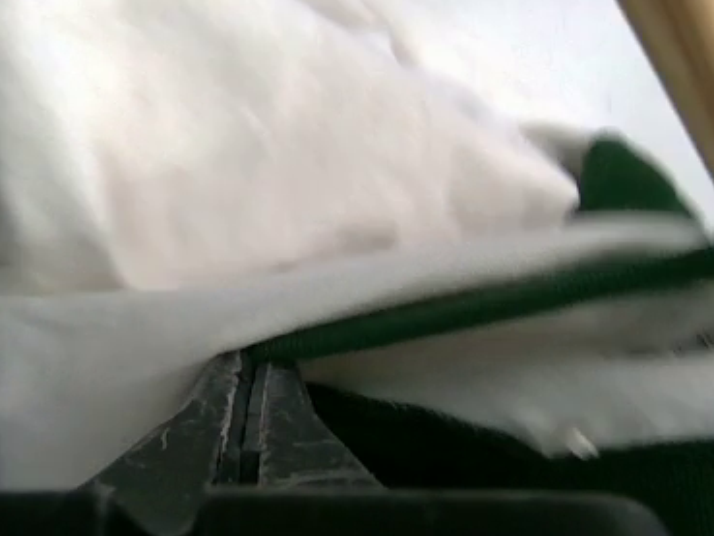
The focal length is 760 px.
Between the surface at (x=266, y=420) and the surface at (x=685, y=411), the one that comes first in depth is the surface at (x=266, y=420).
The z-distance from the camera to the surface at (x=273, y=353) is 13.7 cm.
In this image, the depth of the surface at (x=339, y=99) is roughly 25.0 cm.
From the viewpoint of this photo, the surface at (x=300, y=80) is 24.2 cm away.
